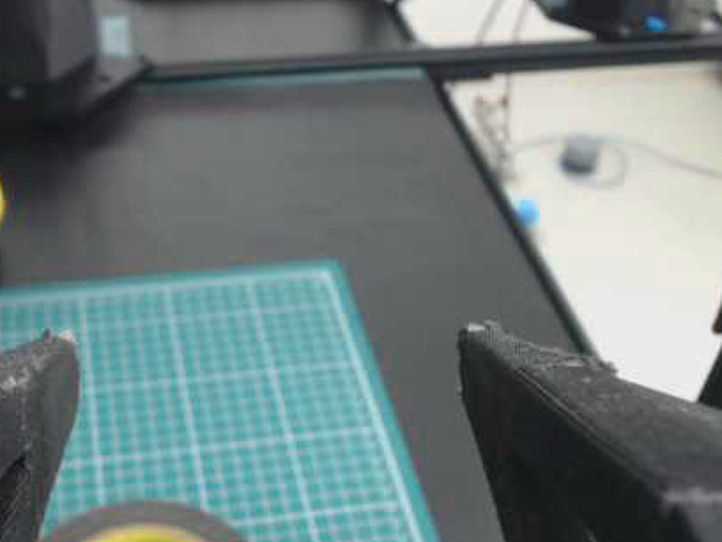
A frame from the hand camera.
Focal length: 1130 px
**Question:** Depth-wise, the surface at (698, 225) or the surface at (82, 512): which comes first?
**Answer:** surface at (82, 512)

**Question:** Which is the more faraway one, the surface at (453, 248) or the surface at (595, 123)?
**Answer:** surface at (595, 123)

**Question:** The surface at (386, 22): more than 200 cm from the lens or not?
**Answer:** no

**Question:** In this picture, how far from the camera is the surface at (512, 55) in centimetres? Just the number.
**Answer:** 88.7

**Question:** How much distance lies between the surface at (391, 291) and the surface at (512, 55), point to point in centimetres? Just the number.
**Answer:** 28.6

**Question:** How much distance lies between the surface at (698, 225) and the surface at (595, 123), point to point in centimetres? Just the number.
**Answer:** 33.8

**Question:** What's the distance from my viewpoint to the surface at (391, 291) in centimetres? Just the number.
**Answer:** 68.7

